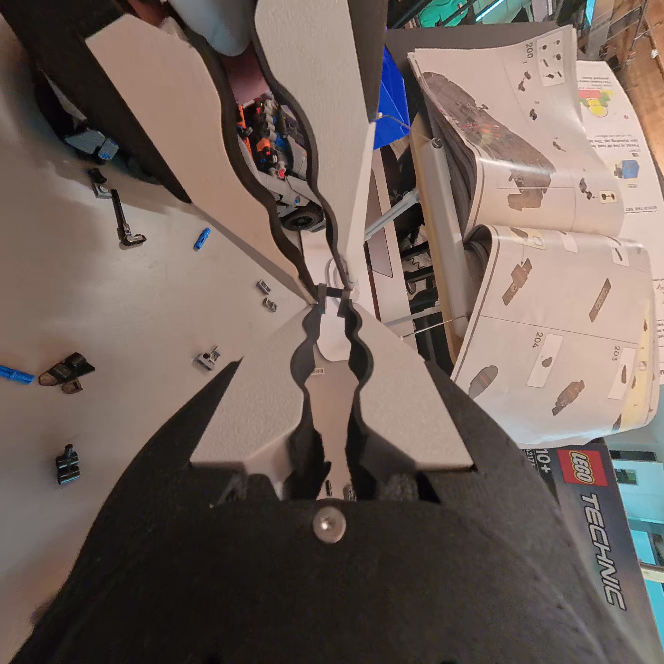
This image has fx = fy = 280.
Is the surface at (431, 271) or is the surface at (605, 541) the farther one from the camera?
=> The surface at (431, 271).
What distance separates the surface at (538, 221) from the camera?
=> 28.2 centimetres.
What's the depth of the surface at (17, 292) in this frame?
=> 15.5 centimetres.
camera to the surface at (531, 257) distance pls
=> 24.7 centimetres.
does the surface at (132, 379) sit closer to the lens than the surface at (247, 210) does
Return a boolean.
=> False
